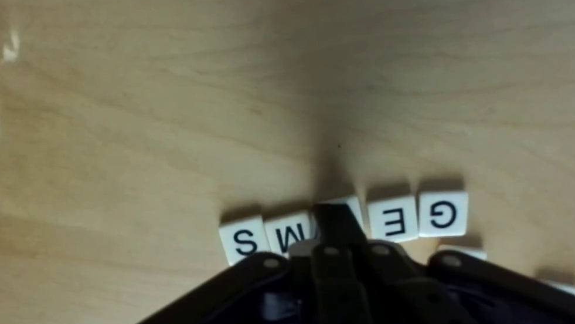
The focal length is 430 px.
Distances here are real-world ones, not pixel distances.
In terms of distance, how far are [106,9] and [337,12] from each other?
0.085m

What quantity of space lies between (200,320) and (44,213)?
115 mm

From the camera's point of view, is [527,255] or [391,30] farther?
[527,255]

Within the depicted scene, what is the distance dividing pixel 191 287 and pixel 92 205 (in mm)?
54

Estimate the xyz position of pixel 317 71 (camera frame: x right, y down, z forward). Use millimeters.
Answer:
(11, -34, 166)

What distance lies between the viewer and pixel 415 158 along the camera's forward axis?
0.175m

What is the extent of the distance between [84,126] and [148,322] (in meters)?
0.101

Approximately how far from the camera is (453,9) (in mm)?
163

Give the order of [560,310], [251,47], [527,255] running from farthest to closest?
1. [527,255]
2. [251,47]
3. [560,310]

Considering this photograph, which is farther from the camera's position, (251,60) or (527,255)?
(527,255)

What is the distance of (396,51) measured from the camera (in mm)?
165

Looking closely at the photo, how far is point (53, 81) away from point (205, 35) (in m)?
0.062

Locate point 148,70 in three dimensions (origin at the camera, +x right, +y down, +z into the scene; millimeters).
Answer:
(-53, -35, 163)

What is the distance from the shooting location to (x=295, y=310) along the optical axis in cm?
12.3

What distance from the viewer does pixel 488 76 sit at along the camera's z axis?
0.169 meters

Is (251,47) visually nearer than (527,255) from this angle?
Yes

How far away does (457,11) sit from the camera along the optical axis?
16.3 centimetres

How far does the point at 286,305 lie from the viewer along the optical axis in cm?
12.1

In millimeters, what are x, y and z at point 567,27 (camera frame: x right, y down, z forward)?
(101, -48, 166)

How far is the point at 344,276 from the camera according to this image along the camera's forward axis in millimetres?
112

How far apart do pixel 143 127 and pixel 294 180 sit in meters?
0.064

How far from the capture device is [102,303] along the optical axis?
18.3cm

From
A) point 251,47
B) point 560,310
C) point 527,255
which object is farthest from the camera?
point 527,255
